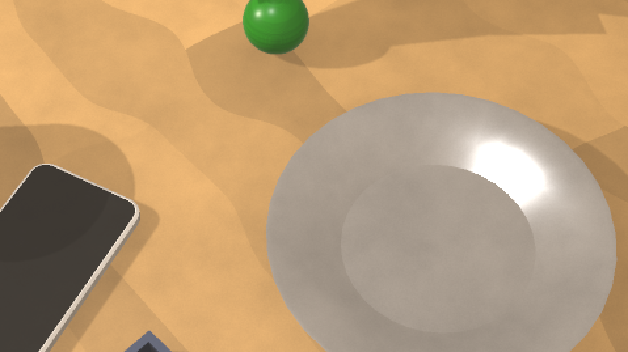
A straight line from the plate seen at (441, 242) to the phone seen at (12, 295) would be 9.0 inches long.
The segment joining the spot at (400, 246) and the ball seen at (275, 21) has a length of 6.0 inches.
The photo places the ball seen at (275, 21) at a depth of 26.6 inches.
